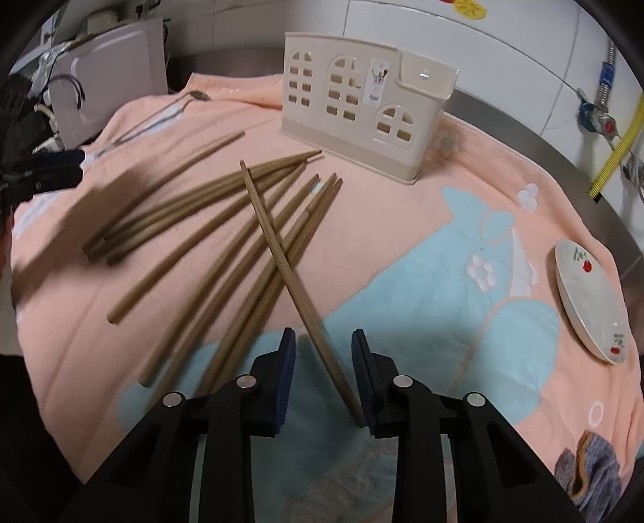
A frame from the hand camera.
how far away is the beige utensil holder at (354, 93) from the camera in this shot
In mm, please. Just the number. 200
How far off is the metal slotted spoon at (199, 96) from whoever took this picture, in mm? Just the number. 328
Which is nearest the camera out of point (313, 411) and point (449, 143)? point (313, 411)
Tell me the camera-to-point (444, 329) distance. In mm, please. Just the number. 152
